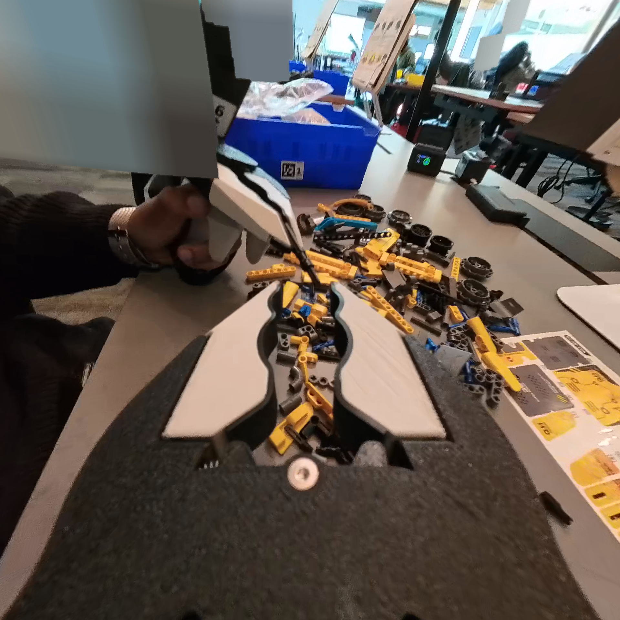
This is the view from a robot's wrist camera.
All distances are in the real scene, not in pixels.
Please compute the straight-line distance between point column 297, row 126 and point column 345, row 173. Tell me briefly.
=> Close to 4.6 inches.
Relative to the camera, is point column 535, row 186 nearer than point column 345, row 173?
=> no
Distance of point column 528, row 58 from the lens? Answer in a sentence.
=> I'd say 88.8 inches.
Estimate depth: point column 439, row 549. Answer in a sentence.
=> Its depth is about 1.7 inches.
Determine the distance from point column 535, row 186 to point column 439, row 549. Tell me briefly.
=> Close to 152.6 inches.
is point column 525, row 258 more distant from the lens than point column 615, row 120
=> yes
Range to point column 297, row 126? Tell me briefly.
=> Roughly 15.8 inches.
